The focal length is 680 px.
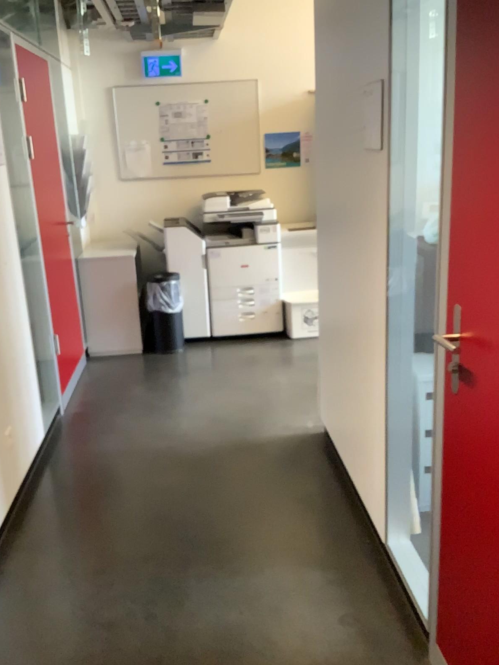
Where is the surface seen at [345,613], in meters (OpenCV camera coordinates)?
(0.32, 0.94, 2.28)

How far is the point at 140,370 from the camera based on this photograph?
475cm

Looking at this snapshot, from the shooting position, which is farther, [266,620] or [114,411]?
[114,411]

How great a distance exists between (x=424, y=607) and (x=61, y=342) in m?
2.77

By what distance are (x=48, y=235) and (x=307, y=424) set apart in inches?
75.5

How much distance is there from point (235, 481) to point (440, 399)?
158 centimetres

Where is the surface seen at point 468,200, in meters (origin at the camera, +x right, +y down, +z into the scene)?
(0.47, -0.29, 1.48)

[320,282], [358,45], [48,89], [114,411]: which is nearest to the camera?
[358,45]

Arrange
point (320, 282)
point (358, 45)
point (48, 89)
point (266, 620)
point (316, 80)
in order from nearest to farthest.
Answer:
point (266, 620), point (358, 45), point (316, 80), point (320, 282), point (48, 89)

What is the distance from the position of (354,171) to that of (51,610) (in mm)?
1985

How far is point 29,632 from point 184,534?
722 millimetres

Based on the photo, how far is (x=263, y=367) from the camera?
15.4 ft

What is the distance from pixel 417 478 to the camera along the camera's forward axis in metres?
2.13

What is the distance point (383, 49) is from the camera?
221cm

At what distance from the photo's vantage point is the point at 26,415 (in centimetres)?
314

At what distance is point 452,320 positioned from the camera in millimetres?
1631

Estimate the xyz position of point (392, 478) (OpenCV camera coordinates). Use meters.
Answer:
(0.51, 0.51, 2.41)

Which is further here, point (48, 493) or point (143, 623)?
point (48, 493)

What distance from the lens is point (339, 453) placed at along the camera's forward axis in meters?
3.25

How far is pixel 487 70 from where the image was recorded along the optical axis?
1.37 meters

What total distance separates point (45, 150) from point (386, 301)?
273 cm

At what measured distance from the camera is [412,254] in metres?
2.22

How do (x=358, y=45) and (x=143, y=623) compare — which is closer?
(x=143, y=623)
